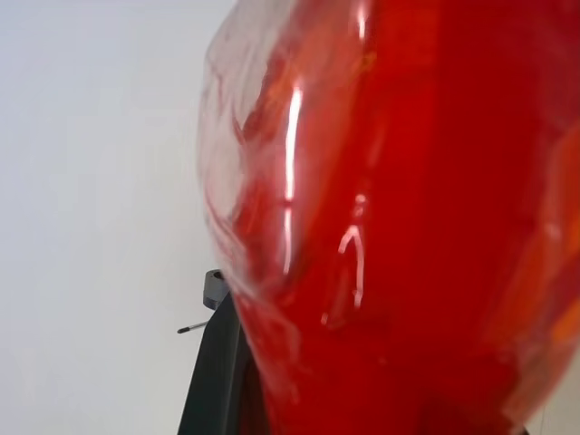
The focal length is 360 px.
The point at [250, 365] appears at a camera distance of 0.067 m.
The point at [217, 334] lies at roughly 0.070 m from the camera.
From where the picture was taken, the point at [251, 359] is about 0.068 m away.
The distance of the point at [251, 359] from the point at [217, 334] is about 0.008 m.
